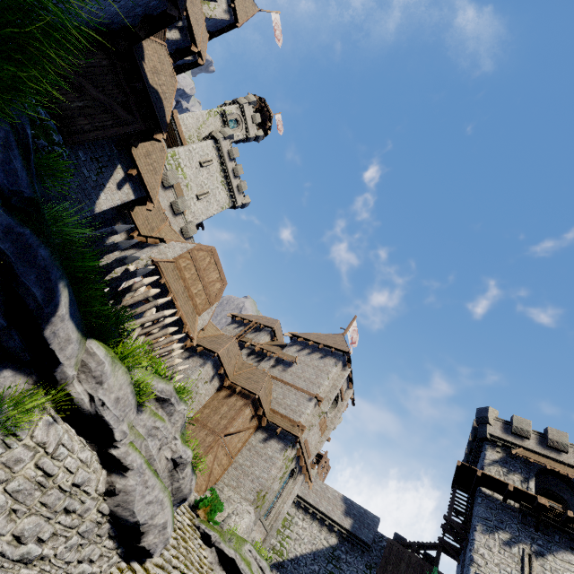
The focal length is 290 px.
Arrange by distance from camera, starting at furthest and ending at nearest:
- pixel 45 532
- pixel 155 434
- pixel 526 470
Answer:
pixel 526 470, pixel 155 434, pixel 45 532

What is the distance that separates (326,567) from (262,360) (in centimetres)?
2038

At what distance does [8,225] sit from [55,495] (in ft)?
19.4

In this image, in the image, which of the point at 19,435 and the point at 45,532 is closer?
the point at 19,435

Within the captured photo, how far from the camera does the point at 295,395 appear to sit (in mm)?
24406

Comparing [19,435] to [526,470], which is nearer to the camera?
[19,435]

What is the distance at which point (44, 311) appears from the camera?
4.85 m

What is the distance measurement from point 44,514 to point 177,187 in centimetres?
3707

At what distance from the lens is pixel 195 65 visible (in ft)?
64.5

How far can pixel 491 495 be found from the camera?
2338cm

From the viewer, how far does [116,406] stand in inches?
281

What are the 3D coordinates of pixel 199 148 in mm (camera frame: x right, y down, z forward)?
(-12130, -19222, 39812)

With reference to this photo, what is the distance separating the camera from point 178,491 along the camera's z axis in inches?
424

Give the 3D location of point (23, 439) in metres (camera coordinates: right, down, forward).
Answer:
(-5.10, 2.95, 5.56)

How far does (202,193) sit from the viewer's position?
1622 inches

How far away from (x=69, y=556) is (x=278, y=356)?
21.8 meters

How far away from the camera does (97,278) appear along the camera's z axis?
6.45 m

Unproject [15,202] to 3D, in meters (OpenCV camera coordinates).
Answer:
(-3.98, -1.24, 4.21)

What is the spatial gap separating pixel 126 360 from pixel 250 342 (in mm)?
22491

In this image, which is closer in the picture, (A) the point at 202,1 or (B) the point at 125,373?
(B) the point at 125,373

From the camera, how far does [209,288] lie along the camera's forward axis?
20.0 metres

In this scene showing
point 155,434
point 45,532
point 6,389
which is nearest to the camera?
point 6,389

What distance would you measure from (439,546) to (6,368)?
122 ft
